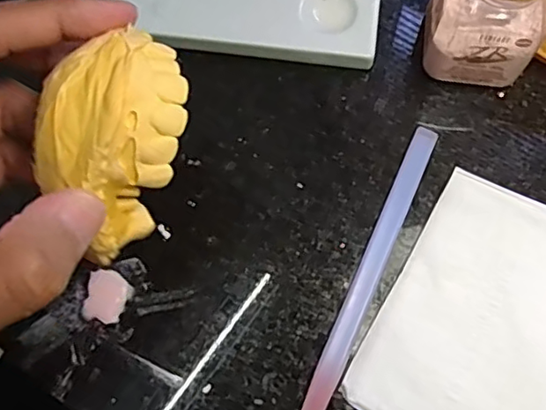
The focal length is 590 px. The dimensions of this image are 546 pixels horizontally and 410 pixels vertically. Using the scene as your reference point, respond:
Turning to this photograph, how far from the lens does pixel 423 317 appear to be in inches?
8.79

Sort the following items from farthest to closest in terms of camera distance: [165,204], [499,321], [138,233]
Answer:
[165,204], [499,321], [138,233]

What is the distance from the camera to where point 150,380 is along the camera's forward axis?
0.227 metres

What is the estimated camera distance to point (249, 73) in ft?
0.834

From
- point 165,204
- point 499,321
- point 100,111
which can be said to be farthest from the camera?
point 165,204

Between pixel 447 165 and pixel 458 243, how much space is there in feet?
0.108

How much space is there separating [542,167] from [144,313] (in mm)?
170

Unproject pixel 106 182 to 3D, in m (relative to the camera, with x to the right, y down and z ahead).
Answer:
(-0.046, -0.007, 0.167)

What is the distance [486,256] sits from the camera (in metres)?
0.228

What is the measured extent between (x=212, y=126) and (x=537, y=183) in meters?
0.136

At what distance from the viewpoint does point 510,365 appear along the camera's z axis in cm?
21.7

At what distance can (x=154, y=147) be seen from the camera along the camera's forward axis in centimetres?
16.6

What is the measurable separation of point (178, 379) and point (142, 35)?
0.411ft

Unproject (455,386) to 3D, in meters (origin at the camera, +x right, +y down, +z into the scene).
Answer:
(0.066, 0.065, 0.217)

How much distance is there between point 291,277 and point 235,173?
0.048 meters

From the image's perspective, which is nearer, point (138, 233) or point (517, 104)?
point (138, 233)

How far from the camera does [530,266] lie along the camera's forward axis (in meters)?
0.226

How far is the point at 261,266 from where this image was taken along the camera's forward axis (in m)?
0.235

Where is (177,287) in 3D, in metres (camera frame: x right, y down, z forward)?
(-0.037, 0.031, 0.235)

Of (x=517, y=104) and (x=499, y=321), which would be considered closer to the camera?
(x=499, y=321)

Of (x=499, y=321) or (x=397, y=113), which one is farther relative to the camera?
(x=397, y=113)

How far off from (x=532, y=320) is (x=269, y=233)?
0.104 m

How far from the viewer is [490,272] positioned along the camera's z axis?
22.7 centimetres
